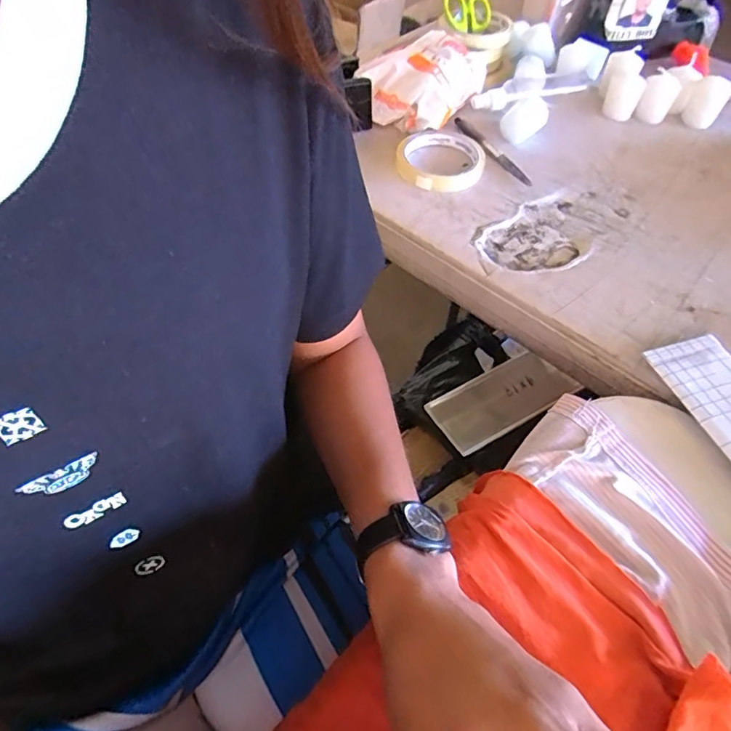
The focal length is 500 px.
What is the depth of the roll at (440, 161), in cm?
51.5
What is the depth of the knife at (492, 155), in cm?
52.9
